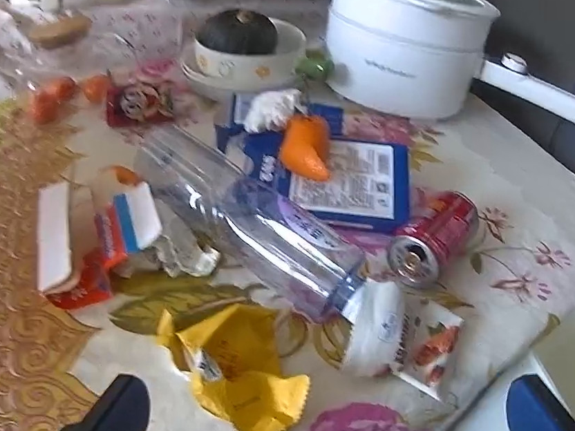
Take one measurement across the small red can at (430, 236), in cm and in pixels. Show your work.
Actual span ≈ 4.4 cm
Endpoints: (411, 221), (454, 255)
Span in the image = √((454 − 411)² + (255 − 221)²) = 55 px
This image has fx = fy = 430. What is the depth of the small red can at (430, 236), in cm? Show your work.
Depth = focal length × actual span ÷ span in the image = 430 × 4.4 ÷ 55 = 34.4 cm
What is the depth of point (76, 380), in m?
0.25
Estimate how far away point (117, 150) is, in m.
0.42
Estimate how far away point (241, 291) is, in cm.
32.5
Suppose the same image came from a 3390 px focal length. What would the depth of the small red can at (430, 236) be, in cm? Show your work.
Depth = focal length × actual span ÷ span in the image = 3390 × 4.4 ÷ 55 = 271.2 cm
